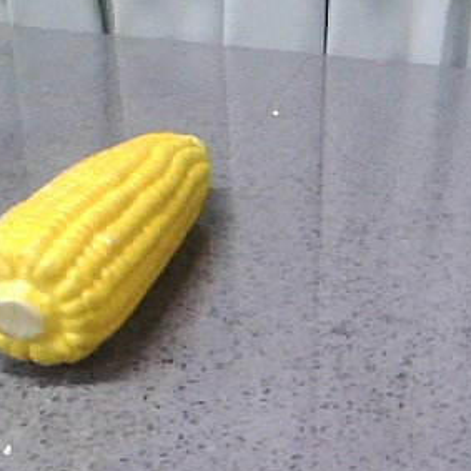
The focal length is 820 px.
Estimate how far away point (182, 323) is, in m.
0.30
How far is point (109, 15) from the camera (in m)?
0.74
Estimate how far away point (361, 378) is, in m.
0.28
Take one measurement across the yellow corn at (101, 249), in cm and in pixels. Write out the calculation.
Real span ~ 5.2 cm
Endpoints: (42, 190), (144, 292)
Span in the image = sqrt((144 - 42)**2 + (292 - 190)**2) = 144 px
